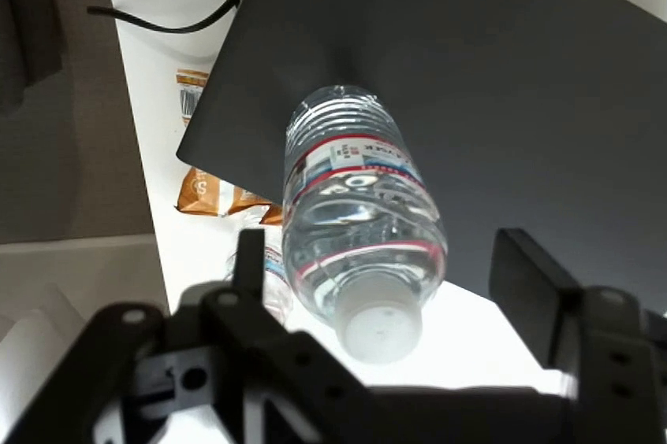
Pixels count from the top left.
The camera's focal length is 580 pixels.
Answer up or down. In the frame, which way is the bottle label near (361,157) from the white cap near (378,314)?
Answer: up
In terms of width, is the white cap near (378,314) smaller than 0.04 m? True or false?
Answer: true
